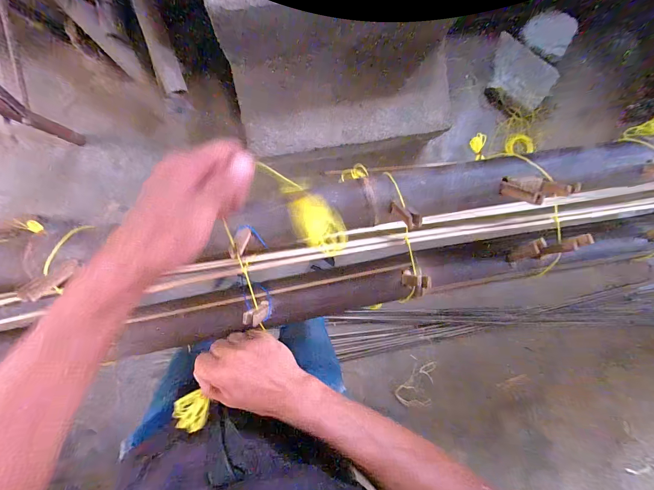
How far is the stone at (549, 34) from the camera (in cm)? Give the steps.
Endpoints: (527, 21), (568, 45)
Actual size ≈ 18.6 cm
Size in the image = √((568 - 527)² + (45 - 21)²) = 48 px
Focal length ≈ 290 px
Distance from the camera = focal length × actual size / size in the image = 290 × 18.6 / 48 = 112.4 cm
